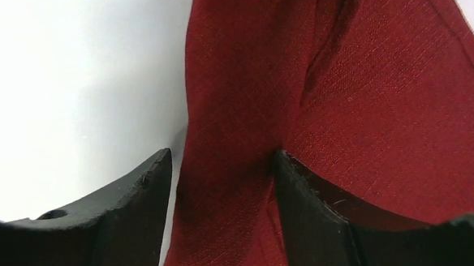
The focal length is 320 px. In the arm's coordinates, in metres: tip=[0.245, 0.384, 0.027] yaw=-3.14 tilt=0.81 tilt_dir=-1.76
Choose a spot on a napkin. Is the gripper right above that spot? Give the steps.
Napkin: at (230, 128)
Spot straight below the gripper: (220, 155)
Gap right in the image ≈ 0.004 m
Gap up in the image ≈ 0.014 m
Image right, in the arm's axes = (cos(yaw), sin(yaw)) = (cos(-3.14), sin(-3.14)) = (-1.000, -0.002)
Image up, in the arm's axes = (-sin(yaw), cos(yaw)) = (0.002, -1.000)
Move = gap right × image right + gap up × image up = 0.004 × (-1.000, -0.002) + 0.014 × (0.002, -1.000) = (-0.004, -0.014) m
Target = tip + move = (0.245, 0.384) + (-0.004, -0.014) = (0.241, 0.370) m
Distance to move = √((-0.004)² + (-0.014)²) = 0.015 m
Lined up (within 0.02 m)? 0.015 < 0.02, so yes
